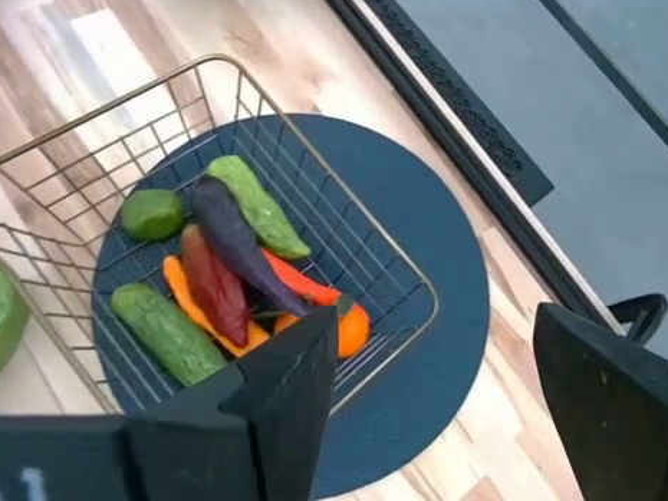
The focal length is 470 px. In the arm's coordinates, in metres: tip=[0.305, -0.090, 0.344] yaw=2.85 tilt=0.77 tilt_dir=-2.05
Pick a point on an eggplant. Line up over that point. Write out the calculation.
Eggplant: at (239, 243)
Spot straight below the gripper: (337, 408)
Offset right in the image ≈ -0.096 m
Offset up in the image ≈ 0.127 m
Image right, in the arm's axes = (cos(yaw), sin(yaw)) = (cos(2.85), sin(2.85)) = (-0.958, 0.287)
Image up, in the arm's axes = (-sin(yaw), cos(yaw)) = (-0.287, -0.958)
Move = offset right × image right + offset up × image up = -0.096 × (-0.958, 0.287) + 0.127 × (-0.287, -0.958) = (0.056, -0.149) m
New position = tip + move = (0.305, -0.090) + (0.056, -0.149) = (0.361, -0.239) m
Distance to move = √(0.056² + (-0.149)²) = 0.159 m
Lined up before moving (within 0.02 m)? 0.159 ≥ 0.02, so no
